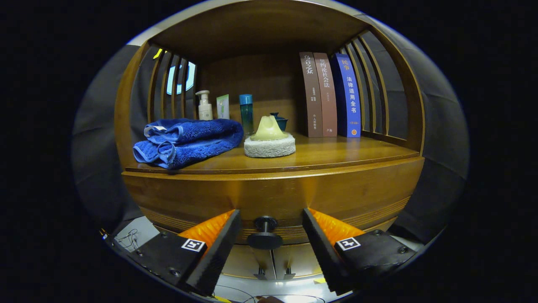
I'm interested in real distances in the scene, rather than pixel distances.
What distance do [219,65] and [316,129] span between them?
0.467m

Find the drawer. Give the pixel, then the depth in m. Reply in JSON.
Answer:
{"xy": [273, 197], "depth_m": 0.129}

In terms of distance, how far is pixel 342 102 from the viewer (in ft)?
0.918

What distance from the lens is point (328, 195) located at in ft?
0.417

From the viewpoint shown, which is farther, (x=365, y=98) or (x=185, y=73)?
(x=185, y=73)

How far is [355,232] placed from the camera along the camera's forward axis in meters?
0.075

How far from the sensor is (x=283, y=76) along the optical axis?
412 millimetres

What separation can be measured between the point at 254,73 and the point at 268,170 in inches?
18.08

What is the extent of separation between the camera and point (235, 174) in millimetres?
137

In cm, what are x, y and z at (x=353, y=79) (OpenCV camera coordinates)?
(20.5, -22.4, 24.5)

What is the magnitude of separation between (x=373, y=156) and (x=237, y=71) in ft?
1.714

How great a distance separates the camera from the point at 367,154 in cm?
15.6

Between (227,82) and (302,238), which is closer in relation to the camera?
(302,238)

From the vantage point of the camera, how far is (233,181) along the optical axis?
0.409ft

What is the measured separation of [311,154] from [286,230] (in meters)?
0.116

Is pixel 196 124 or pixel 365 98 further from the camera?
pixel 365 98

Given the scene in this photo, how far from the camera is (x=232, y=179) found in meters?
0.125

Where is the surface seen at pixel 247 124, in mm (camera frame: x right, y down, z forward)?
(-72, -113, 394)
